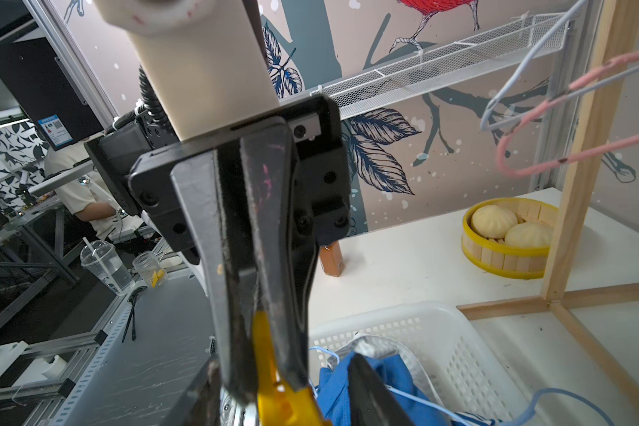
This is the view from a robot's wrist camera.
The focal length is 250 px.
Left/right offset of the yellow clothespin @ (x=287, y=416) with respect to the end effector? Tell me briefly.
0.1 centimetres to the right to line up with the yellow clothespin @ (x=287, y=416).
